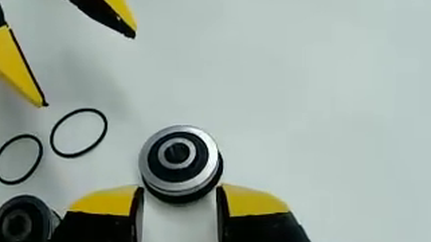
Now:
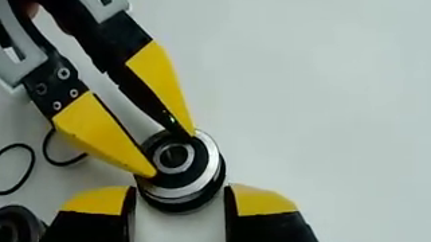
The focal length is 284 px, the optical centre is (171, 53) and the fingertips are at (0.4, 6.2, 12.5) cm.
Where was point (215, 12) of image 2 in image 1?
[214, 10]
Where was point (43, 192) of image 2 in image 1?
[53, 183]
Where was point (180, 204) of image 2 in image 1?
[182, 197]
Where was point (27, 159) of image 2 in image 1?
[35, 150]
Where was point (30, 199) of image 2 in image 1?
[40, 189]
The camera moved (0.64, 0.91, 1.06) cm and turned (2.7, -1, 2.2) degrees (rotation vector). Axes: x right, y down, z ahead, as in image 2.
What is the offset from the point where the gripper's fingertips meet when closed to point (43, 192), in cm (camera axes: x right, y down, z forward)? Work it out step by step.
Same point in image 1: (53, 183)
Lens distortion: too large to triangulate
Estimated depth ≈ 13.9 cm
Right of the camera ≈ -7.4 cm
Down from the camera ≈ 8.1 cm
From the fingertips = (right, down, depth) - fingertips = (-7.4, 8.1, 13.9) - (0.4, 6.2, 12.5) = (-7.8, 1.9, 1.4) cm
Is that point where the fingertips would close? no
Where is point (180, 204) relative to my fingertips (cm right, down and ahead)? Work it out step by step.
Same point in image 1: (182, 197)
Lens distortion: too large to triangulate
Estimated depth ≈ 11.3 cm
Right of the camera ≈ 0.4 cm
Down from the camera ≈ 6.7 cm
From the fingertips = (right, down, depth) - fingertips = (0.4, 6.7, 11.3) - (0.4, 6.2, 12.5) = (0.0, 0.5, -1.2) cm
Is that point where the fingertips would close? yes
